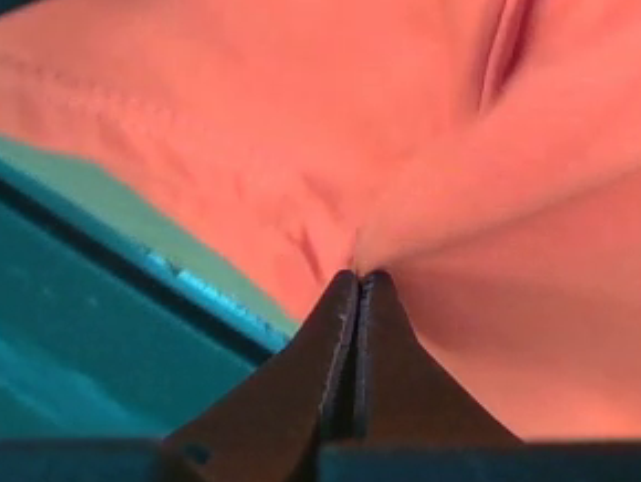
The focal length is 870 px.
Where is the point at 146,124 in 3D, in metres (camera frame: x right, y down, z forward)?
(-0.039, -0.027, 0.202)

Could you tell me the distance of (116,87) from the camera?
0.200 meters

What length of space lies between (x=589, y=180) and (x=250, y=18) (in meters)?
0.080

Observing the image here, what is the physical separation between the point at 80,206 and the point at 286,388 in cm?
15.5

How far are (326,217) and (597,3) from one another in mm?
77

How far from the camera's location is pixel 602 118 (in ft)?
0.478

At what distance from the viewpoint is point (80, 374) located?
0.878 feet

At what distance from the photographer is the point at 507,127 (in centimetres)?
15.3

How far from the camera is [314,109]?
0.615 feet

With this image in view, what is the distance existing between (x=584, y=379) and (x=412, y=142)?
60mm

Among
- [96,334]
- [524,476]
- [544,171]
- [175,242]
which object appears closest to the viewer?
[524,476]

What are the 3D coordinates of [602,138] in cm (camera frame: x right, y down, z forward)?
(4.9, -1.8, 14.7)

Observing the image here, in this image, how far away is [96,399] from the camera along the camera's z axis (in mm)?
270

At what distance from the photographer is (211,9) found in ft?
0.615

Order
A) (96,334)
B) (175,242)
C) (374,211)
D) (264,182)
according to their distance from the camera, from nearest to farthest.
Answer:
(374,211), (264,182), (175,242), (96,334)

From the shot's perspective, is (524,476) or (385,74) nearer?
(524,476)

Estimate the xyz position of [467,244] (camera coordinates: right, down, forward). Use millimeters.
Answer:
(28, 1, 164)

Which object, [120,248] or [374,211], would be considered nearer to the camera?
[374,211]

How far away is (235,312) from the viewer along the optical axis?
235 mm

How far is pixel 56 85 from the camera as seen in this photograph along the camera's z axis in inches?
7.90

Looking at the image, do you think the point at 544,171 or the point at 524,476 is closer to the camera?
the point at 524,476

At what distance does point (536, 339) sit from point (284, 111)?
72 millimetres

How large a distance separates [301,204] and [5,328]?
12.0 cm
